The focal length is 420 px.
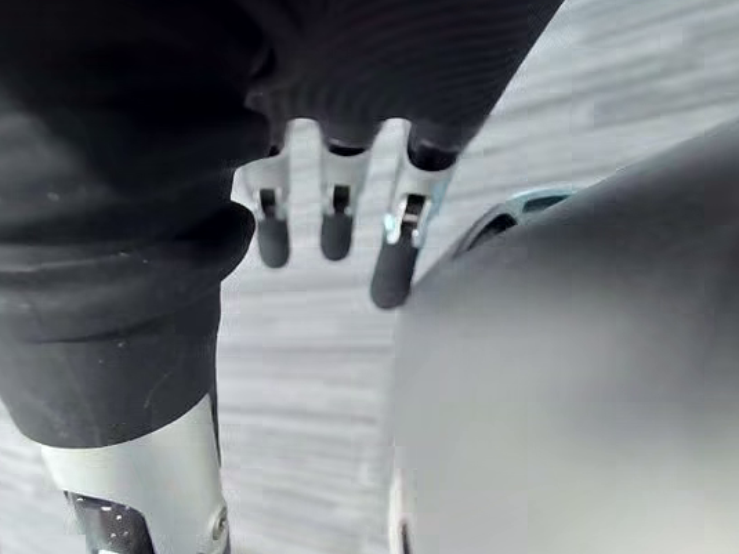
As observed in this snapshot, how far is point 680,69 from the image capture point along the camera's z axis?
0.50 m

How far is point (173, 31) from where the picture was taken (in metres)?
0.04

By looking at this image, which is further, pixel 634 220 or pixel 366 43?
pixel 634 220

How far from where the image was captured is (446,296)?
0.449ft

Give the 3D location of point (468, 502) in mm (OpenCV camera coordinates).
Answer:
(25, 56, 101)

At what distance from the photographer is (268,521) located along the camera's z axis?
66.4 cm

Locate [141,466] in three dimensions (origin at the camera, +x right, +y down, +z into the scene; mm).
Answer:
(-36, 30, 62)

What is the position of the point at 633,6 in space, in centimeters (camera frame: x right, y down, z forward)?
(30.7, -31.5, 52.9)

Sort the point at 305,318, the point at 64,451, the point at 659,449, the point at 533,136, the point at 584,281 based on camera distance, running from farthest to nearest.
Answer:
the point at 305,318
the point at 533,136
the point at 584,281
the point at 659,449
the point at 64,451

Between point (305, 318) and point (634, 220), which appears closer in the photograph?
point (634, 220)

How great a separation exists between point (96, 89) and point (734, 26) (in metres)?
0.66

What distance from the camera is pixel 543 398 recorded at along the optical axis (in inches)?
3.82

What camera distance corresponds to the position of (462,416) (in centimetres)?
11.1

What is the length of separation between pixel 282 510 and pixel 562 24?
803mm

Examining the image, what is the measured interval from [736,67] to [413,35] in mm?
594

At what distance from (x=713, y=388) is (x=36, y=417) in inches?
4.41

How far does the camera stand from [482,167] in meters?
0.58

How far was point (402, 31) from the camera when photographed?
0.206 feet

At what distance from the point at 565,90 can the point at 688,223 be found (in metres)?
0.52

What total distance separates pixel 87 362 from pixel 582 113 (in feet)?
1.98

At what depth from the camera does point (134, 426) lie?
59 mm

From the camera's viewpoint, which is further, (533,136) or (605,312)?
(533,136)

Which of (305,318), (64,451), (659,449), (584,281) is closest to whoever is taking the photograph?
(64,451)
